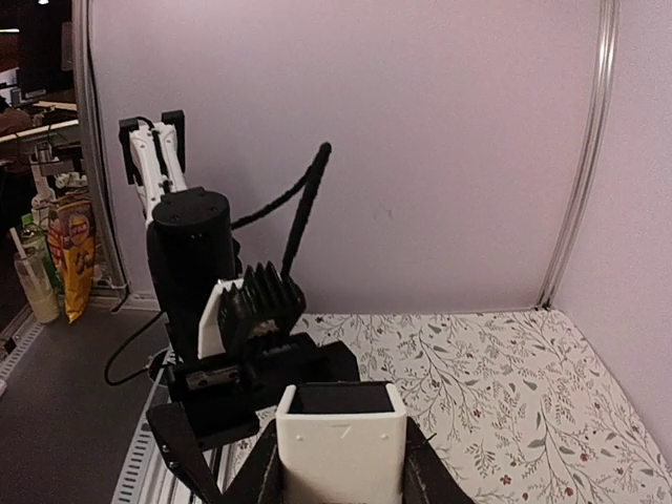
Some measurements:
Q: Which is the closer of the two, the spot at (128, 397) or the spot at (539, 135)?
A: the spot at (128, 397)
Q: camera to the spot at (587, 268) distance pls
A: 66.8cm
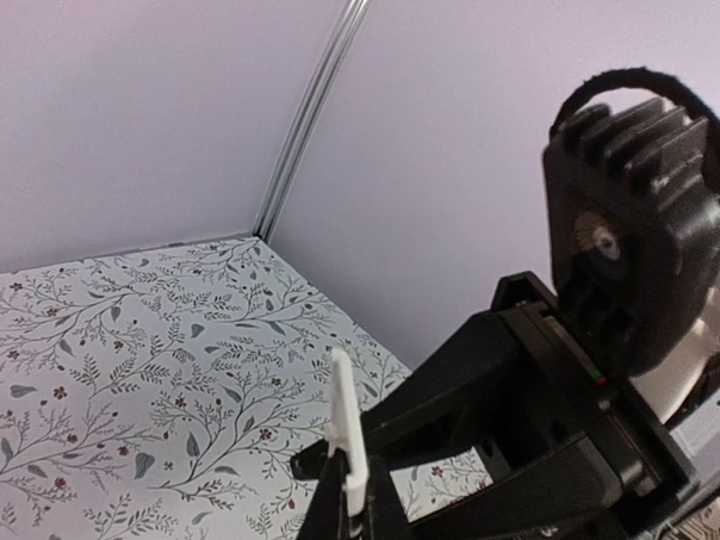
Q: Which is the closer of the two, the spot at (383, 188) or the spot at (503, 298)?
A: the spot at (503, 298)
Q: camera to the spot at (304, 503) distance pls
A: 38.4cm
